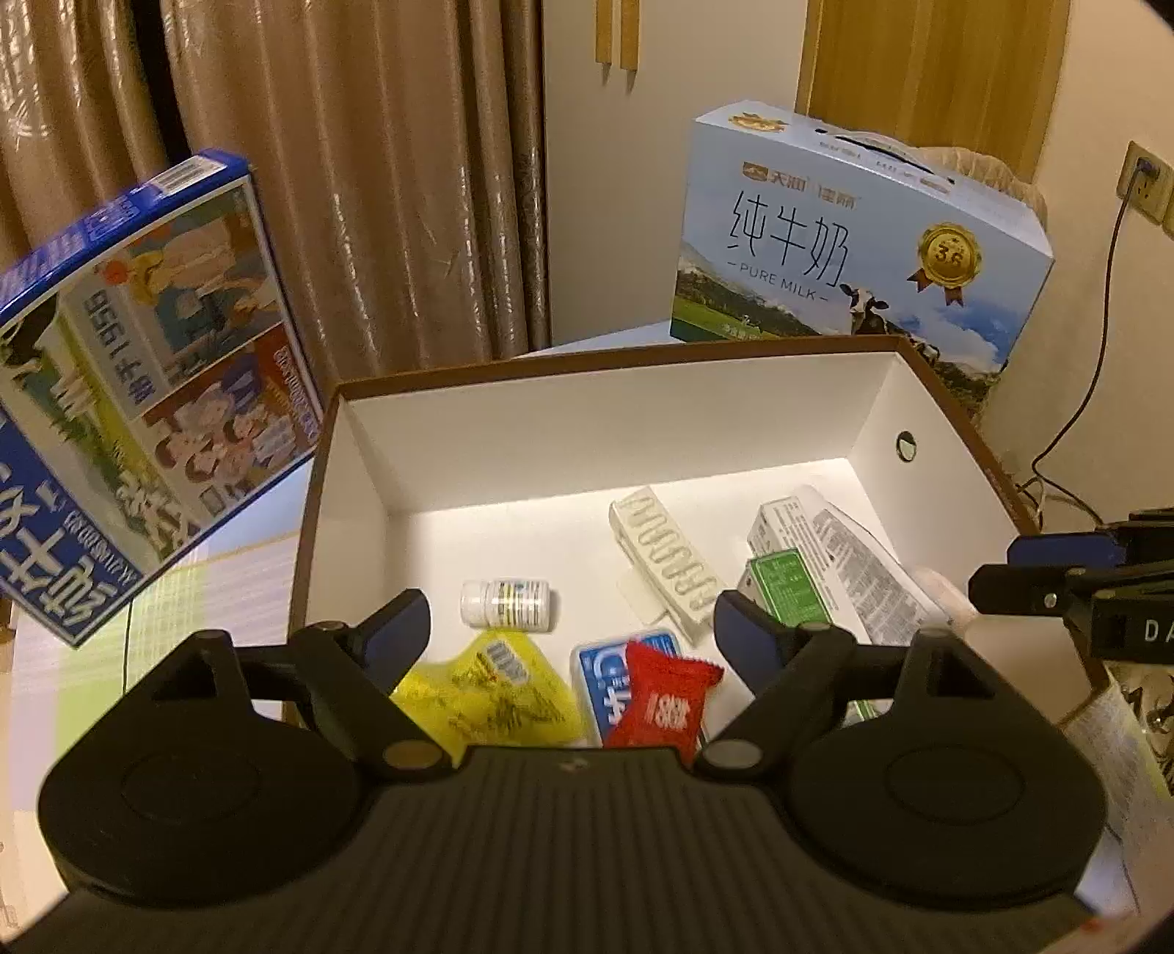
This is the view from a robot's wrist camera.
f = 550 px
The dark blue milk case at pixel x=140, y=390, as compared with the white hair clip, is found further to the left in the image.
In the frame, the light blue pure-milk case at pixel x=859, y=250 relative to the white hair clip is on the right.
The dark blue milk case at pixel x=140, y=390, compared to the blue tin at pixel x=606, y=679, appears on the left side in the image.
In the frame, the light blue pure-milk case at pixel x=859, y=250 relative to the white pill bottle is on the right.
Sliding the green carton at pixel x=786, y=587 over to the light blue pure-milk case at pixel x=859, y=250 would move it in the image in this vertical direction: up.
Since the dark blue milk case at pixel x=140, y=390 won't move, the red candy wrapper must go to the left in the image to meet it.
Measured against the yellow packet, the green carton at pixel x=786, y=587 falls to the right in the image.
